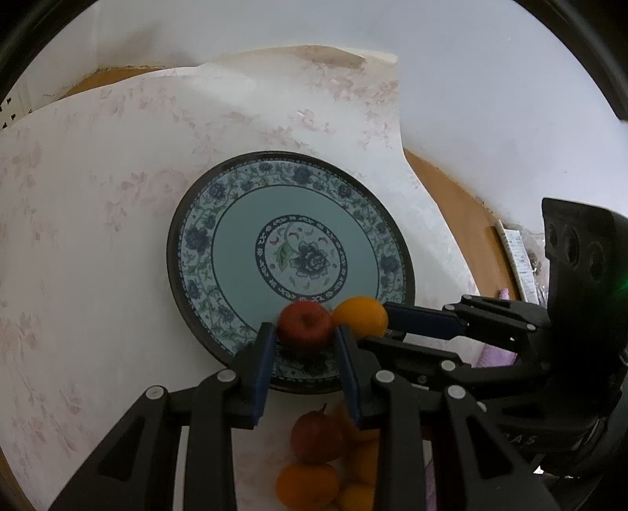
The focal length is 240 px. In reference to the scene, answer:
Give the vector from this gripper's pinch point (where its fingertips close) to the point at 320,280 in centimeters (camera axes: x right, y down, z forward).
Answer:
(1.1, -2.6, 3.6)

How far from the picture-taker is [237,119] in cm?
21.1

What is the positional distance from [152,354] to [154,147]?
0.544 ft

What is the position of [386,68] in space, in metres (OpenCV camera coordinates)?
(0.101, -0.244, 0.208)

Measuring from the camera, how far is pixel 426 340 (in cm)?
18.7

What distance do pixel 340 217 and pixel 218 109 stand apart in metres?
0.17

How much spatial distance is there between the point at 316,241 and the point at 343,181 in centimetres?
6.4

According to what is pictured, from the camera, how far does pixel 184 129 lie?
0.589ft

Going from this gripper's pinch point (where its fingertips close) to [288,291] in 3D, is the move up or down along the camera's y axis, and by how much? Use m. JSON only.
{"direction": "up", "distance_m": 0.020}

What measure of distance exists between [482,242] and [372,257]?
274 mm

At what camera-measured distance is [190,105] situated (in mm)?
190

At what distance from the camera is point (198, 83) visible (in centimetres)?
19.9

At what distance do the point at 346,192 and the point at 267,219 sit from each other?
7.7 cm

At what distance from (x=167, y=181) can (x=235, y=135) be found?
0.08 m

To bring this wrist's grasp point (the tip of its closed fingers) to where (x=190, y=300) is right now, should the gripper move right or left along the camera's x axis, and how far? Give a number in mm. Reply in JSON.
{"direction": "left", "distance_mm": 60}

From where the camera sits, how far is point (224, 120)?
20.3 centimetres

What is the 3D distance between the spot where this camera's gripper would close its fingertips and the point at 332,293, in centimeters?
4.5

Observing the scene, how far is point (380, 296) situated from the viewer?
0.579ft

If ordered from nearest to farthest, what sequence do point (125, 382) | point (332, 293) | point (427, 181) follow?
point (125, 382)
point (332, 293)
point (427, 181)

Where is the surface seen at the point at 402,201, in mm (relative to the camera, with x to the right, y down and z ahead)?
(114, -77, 254)

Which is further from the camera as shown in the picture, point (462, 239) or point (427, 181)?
point (427, 181)

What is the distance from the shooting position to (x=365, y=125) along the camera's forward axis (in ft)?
0.94

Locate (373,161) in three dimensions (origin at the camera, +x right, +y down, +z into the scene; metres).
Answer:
(0.086, -0.130, 0.267)

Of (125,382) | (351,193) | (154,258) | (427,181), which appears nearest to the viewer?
(125,382)

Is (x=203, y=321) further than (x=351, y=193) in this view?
No

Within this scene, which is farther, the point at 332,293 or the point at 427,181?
the point at 427,181

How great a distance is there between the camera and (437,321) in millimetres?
128
